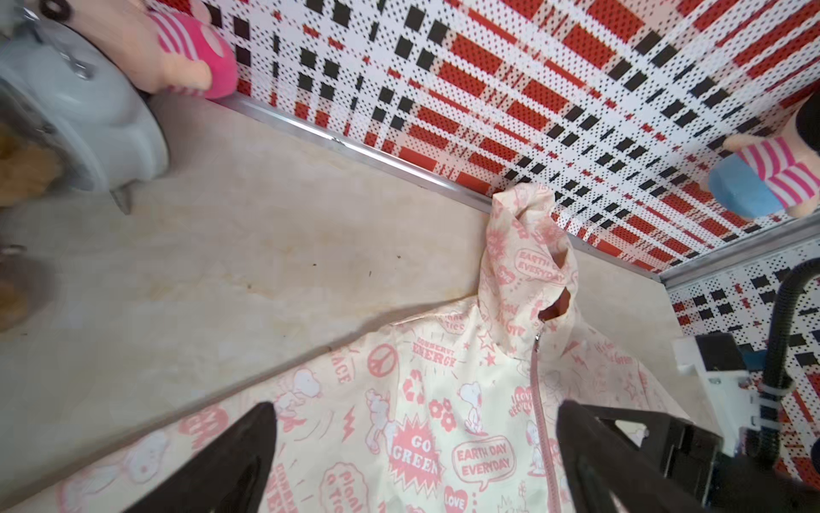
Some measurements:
Along the camera's viewing axis, the zipper is 32.3 centimetres out.
To point right at the zipper, I need to shift 15.7 centimetres right and 27.7 centimetres down.
